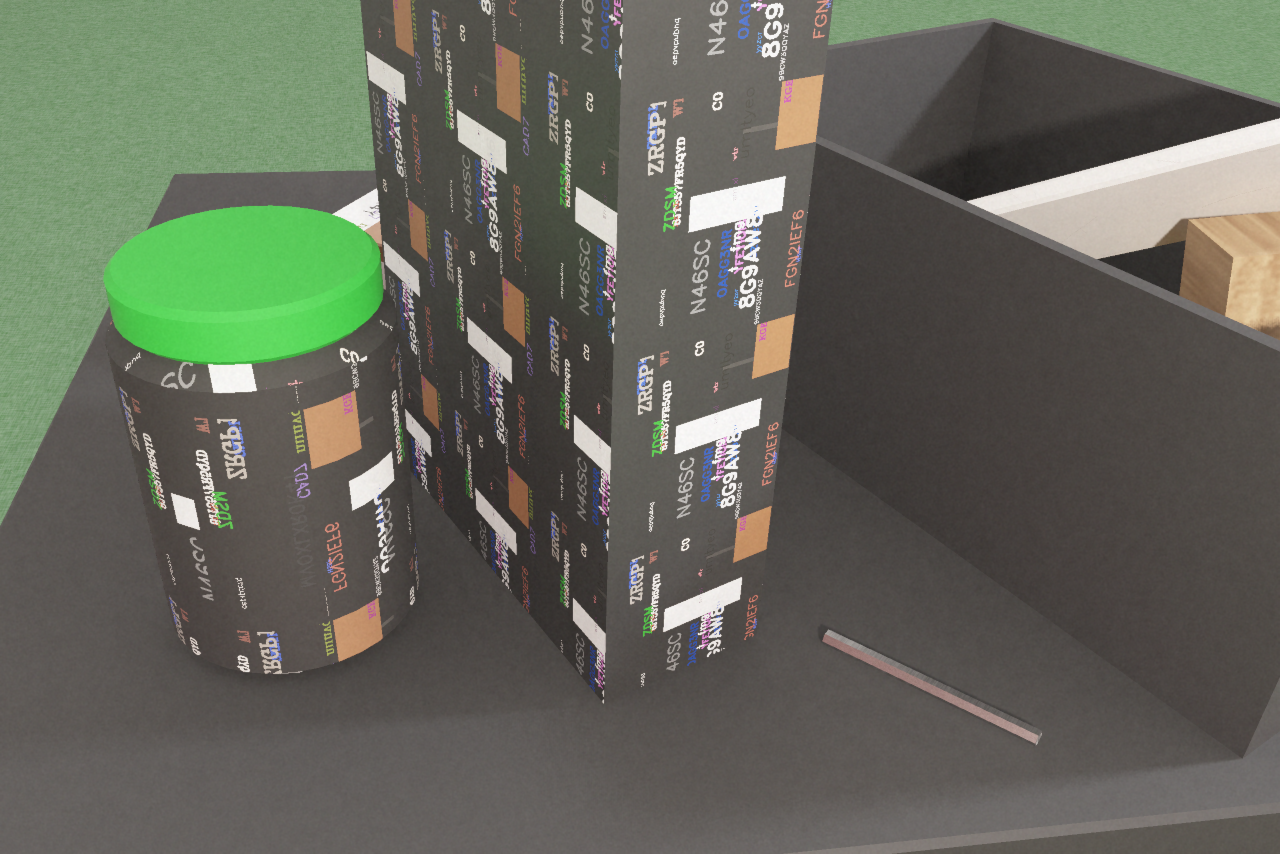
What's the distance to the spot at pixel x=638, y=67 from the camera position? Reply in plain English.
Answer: The spot at pixel x=638, y=67 sits about 25.0 cm away.
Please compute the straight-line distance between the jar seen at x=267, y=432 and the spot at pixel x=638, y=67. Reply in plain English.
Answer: Roughly 13.4 cm.
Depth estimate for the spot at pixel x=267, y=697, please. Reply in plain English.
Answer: Roughly 34.7 cm from the viewpoint.
